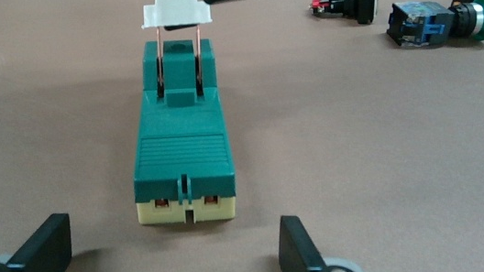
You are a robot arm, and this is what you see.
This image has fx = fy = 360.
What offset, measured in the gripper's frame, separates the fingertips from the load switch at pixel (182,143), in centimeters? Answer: right 0.4, up 4.2 and forward 0.4
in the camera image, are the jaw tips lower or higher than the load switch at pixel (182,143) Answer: lower
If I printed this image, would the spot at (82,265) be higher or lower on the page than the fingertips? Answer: lower
